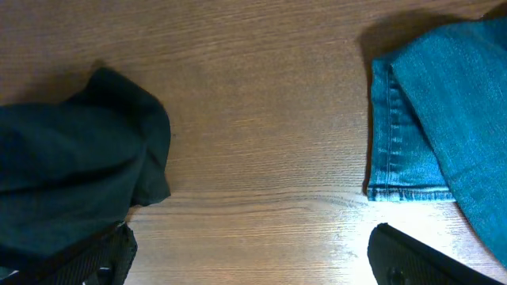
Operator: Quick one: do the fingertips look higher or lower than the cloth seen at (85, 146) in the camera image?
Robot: Lower.
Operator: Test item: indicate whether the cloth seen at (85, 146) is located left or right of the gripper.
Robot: Left.
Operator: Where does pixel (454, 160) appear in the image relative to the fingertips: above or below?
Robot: Above.
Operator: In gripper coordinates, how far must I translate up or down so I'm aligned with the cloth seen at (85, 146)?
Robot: 2.4 cm down.
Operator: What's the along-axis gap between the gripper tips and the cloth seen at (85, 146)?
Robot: Around 12.6 cm.
